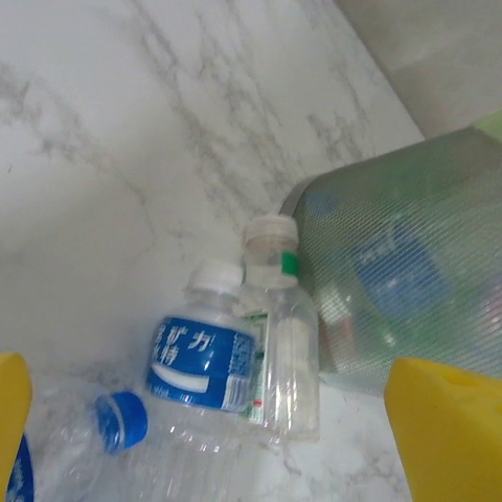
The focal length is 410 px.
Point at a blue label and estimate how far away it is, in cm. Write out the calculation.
Position in the image: (201, 365)
Edge pixels: (152, 353), (250, 375)
Apparent size = √((250 - 152)² + (375 - 353)²) = 100 px
Physical size ≈ 6.0 cm
Depth = focal length × physical size / apparent size = 410 × 6.0 / 100 = 24.6 cm
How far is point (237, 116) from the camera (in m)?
0.346
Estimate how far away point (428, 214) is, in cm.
25.9
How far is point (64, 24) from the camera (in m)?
0.249
